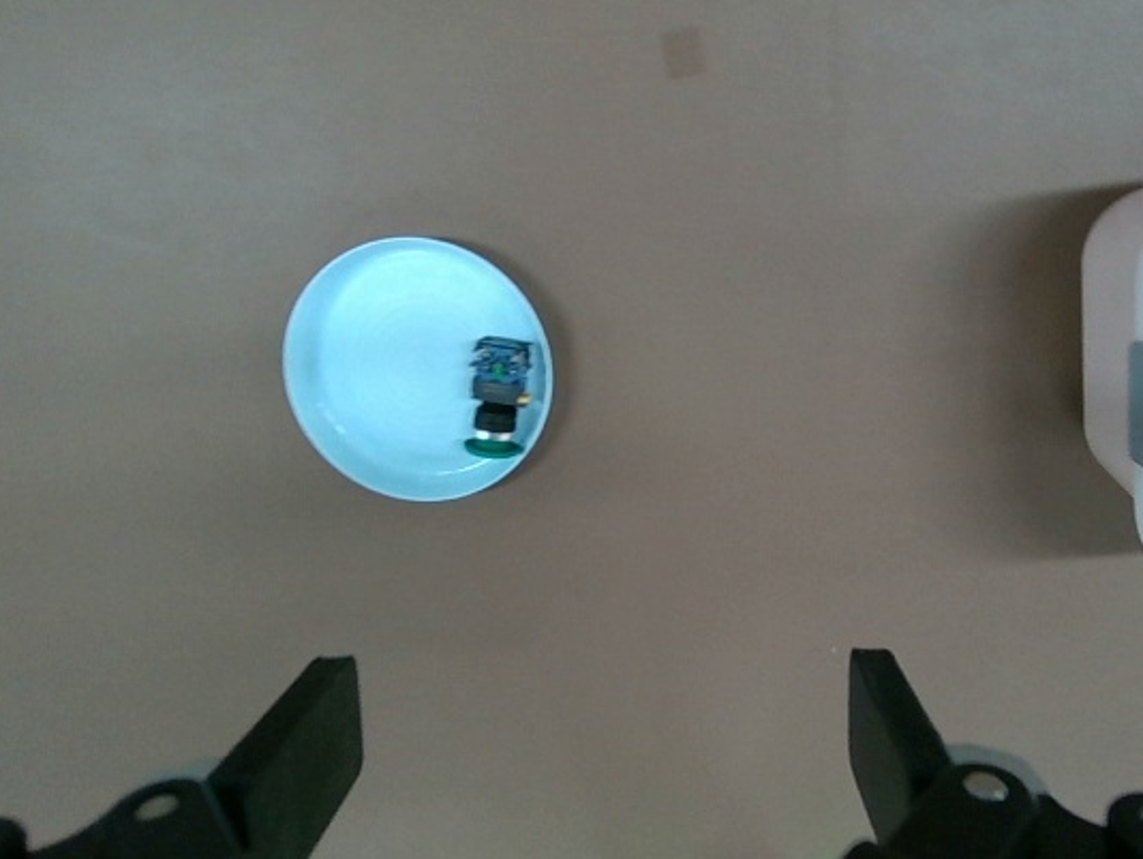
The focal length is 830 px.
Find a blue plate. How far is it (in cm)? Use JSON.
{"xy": [386, 324], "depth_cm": 57.4}
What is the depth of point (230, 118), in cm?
55.1
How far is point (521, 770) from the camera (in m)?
0.646
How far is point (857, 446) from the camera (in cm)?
57.5
